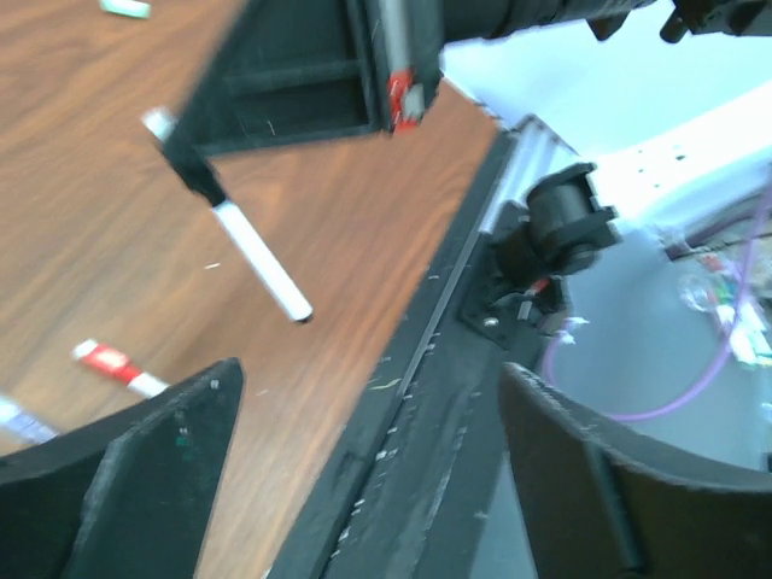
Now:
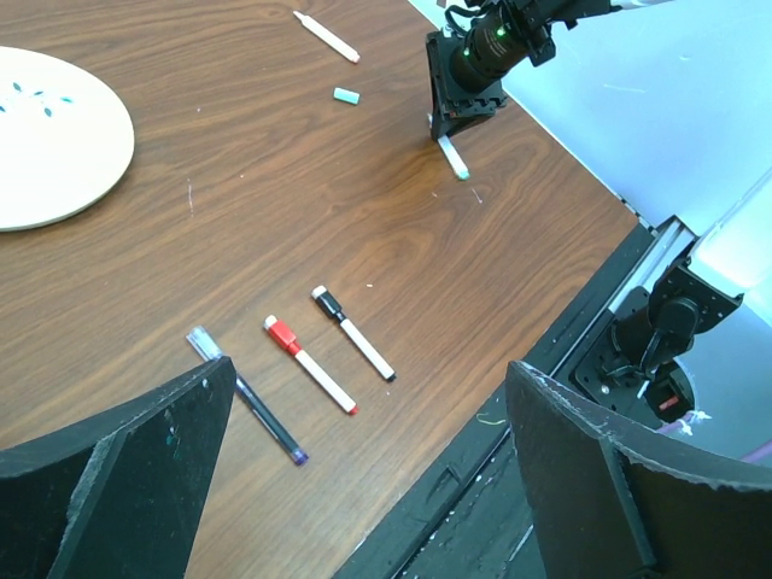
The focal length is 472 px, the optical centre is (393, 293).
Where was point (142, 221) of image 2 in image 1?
out of view
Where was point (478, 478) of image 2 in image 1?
[382, 455]
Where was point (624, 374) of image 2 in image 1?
[510, 302]
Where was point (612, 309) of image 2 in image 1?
[487, 230]
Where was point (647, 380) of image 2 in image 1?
[529, 301]
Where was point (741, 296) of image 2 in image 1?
[610, 209]
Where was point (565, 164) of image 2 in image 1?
hidden
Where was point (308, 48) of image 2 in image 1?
out of view
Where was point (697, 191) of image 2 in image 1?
[551, 87]
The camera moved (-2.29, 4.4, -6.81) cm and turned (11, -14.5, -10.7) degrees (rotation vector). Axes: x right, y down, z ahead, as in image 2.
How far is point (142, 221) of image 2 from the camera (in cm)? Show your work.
In image 1: out of view, so can't triangulate
Estimated depth ≈ 42.3 cm
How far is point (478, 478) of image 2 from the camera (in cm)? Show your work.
In image 1: (382, 455)
Lens distortion: small
Without the rotation = (382, 455) rotated by (-11, 14.5, 10.7) degrees = (465, 575)
Shift in y = 575 - 478 = 97 px
Pixels from centre = 575 - 293 = 282 px
Depth = (focal length * move down - pixels from centre * move ahead) / shift = (472 * 4.4 - 282 * (-6.81)) / 97 = (2076.8 - (-1920.42)) / 97 = 3997.22 / 97 = 41.2 cm
